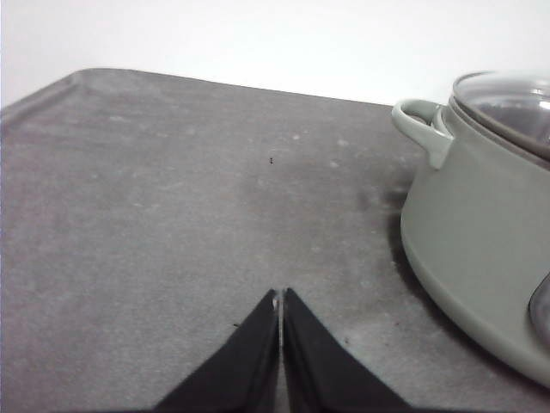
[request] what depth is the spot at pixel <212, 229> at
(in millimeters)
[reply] 346 millimeters.
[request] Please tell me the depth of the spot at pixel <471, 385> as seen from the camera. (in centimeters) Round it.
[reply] 25 centimeters.
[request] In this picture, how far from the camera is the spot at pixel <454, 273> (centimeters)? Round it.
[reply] 25 centimeters.
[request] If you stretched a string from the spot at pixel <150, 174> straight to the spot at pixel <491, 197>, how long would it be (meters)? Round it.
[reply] 0.32 meters.
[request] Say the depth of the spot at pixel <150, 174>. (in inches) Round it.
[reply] 16 inches.
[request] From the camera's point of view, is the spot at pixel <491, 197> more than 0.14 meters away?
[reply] Yes.
